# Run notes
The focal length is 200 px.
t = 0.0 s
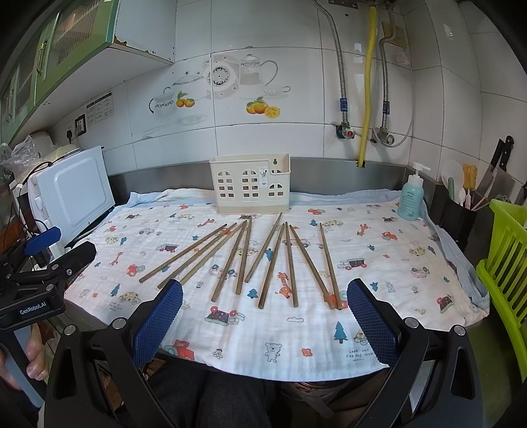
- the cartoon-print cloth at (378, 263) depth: 13.0 inches
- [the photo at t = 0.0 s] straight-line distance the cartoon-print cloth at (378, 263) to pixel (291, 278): 6.7 inches
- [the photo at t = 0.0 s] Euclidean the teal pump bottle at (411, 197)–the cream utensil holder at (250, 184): 17.1 inches
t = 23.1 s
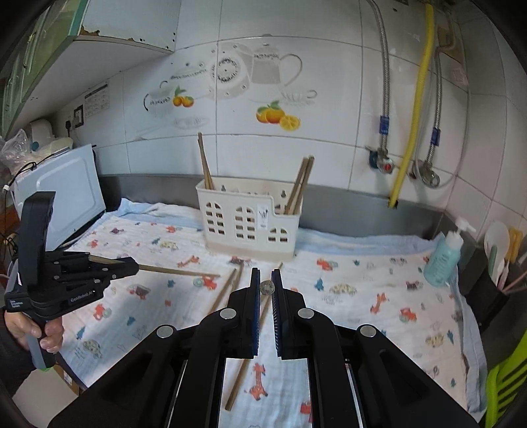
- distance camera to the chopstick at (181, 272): 14.3 inches
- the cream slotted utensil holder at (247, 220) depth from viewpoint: 14.4 inches
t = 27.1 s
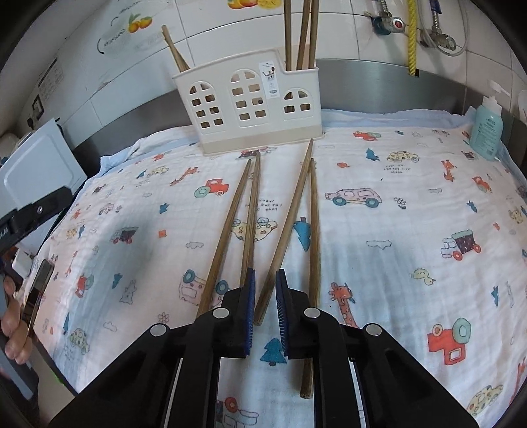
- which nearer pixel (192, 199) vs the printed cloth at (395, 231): the printed cloth at (395, 231)
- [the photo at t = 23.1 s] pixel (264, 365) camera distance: 8.8 inches
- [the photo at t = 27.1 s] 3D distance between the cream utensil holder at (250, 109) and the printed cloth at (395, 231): 8.9 inches
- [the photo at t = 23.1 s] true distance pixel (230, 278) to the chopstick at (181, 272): 3.9 inches
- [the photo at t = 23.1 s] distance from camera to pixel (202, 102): 16.3 inches
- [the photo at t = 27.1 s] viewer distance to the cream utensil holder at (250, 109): 9.5 inches
